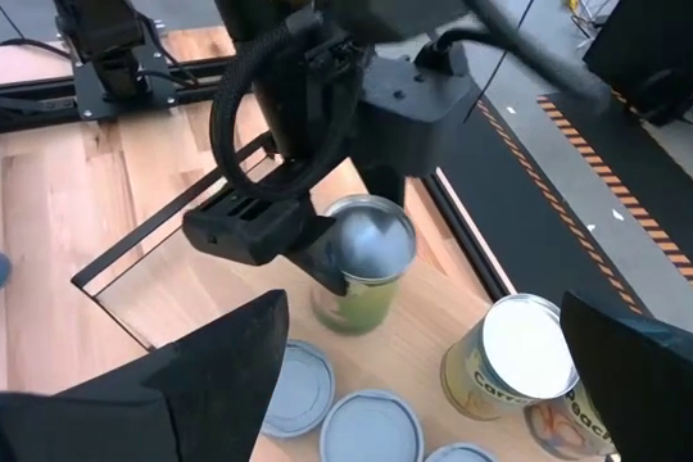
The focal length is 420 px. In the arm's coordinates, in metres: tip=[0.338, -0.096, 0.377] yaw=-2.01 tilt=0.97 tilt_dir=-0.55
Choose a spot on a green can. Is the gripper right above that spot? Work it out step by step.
Green can: at (371, 245)
Where the gripper would land: (362, 429)
Gap right in the picture ≈ -0.005 m, after correcting for the viewing angle (in raw pixels, the point is right of the landing spot)
Gap up in the picture ≈ 0.097 m
Picture right, in the arm's axes = (cos(yaw), sin(yaw)) = (cos(-2.01), sin(-2.01)) = (-0.425, -0.905)
Picture up, in the arm's axes = (-sin(yaw), cos(yaw)) = (0.905, -0.425)
Move = gap right × picture right + gap up × picture up = -0.005 × (-0.425, -0.905) + 0.097 × (0.905, -0.425) = (0.090, -0.037) m
Goal = tip + move = (0.338, -0.096) + (0.090, -0.037) = (0.428, -0.133) m
Distance to move = √(0.090² + (-0.037)²) = 0.097 m
Lined up (within 0.02 m)? 0.097 ≥ 0.02, so no
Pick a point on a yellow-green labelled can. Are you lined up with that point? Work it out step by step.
Yellow-green labelled can: at (507, 367)
Where the gripper would land: (362, 429)
Gap right in the picture ≈ 0.084 m
Gap up in the picture ≈ 0.031 m
Picture right, in the arm's axes = (cos(yaw), sin(yaw)) = (cos(-2.01), sin(-2.01)) = (-0.425, -0.905)
Picture up, in the arm's axes = (-sin(yaw), cos(yaw)) = (0.905, -0.425)
Move = gap right × picture right + gap up × picture up = 0.084 × (-0.425, -0.905) + 0.031 × (0.905, -0.425) = (-0.008, -0.089) m
Goal = tip + move = (0.338, -0.096) + (-0.008, -0.089) = (0.330, -0.185) m
Distance to move = √((-0.008)² + (-0.089)²) = 0.089 m
Lined up (within 0.02 m)? 0.089 ≥ 0.02, so no
